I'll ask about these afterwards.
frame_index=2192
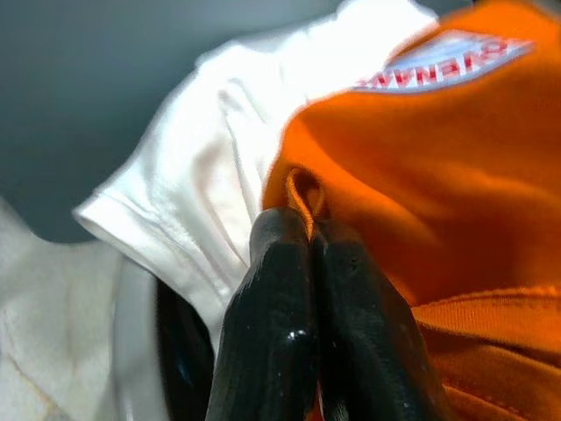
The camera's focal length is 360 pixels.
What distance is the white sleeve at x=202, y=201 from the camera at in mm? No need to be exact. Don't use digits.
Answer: one hundred forty-four millimetres
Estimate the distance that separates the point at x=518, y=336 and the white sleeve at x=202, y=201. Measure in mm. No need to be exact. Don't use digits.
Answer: one hundred thirteen millimetres
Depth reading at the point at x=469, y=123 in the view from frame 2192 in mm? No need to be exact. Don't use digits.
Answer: ninety-five millimetres
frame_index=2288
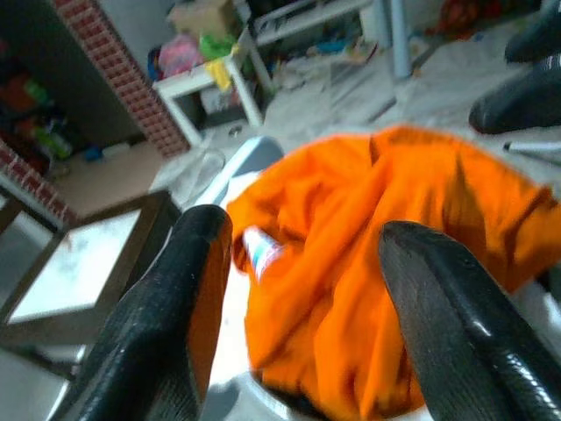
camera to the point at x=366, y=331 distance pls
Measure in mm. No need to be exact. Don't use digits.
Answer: two hundred ten millimetres
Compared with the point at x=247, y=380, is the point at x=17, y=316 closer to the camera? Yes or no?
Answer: no
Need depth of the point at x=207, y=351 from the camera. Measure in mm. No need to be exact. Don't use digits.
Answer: sixty-nine millimetres
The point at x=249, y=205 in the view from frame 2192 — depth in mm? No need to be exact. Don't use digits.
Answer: one hundred forty-eight millimetres
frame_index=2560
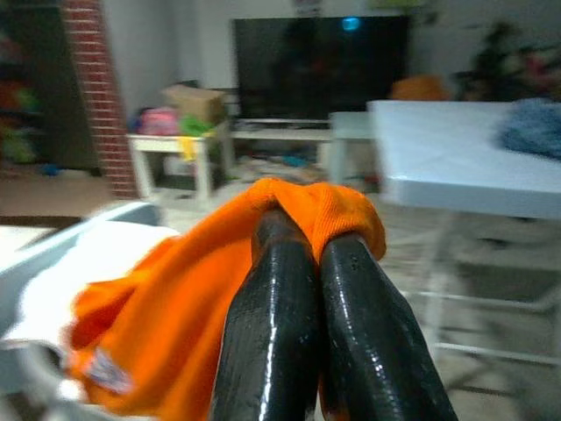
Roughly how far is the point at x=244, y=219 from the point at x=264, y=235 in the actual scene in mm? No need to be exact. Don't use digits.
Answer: twenty-nine millimetres
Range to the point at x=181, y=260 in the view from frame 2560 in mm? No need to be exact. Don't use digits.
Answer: one hundred sixteen millimetres
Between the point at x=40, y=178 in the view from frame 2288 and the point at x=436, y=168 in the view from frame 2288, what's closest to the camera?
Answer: the point at x=436, y=168 in the view from frame 2288
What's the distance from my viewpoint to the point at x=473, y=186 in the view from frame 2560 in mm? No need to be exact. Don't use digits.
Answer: five hundred forty-one millimetres
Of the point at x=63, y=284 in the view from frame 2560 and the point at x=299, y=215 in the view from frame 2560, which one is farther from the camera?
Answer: the point at x=63, y=284 in the view from frame 2560
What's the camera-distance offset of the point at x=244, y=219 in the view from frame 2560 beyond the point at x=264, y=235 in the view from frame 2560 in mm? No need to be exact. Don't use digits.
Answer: twenty-seven millimetres
